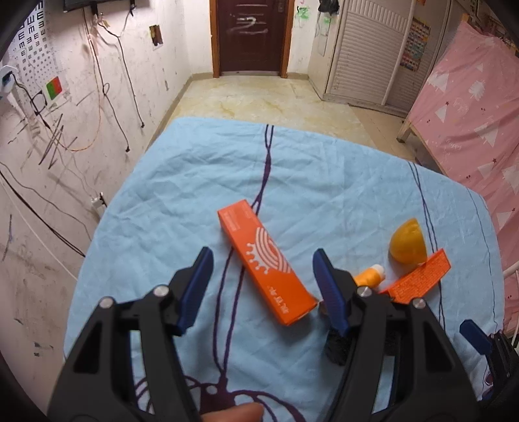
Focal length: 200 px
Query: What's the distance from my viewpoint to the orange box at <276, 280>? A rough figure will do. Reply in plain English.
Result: The orange box at <276, 280> appears at a camera distance of 12 cm.
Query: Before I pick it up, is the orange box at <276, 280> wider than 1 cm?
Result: yes
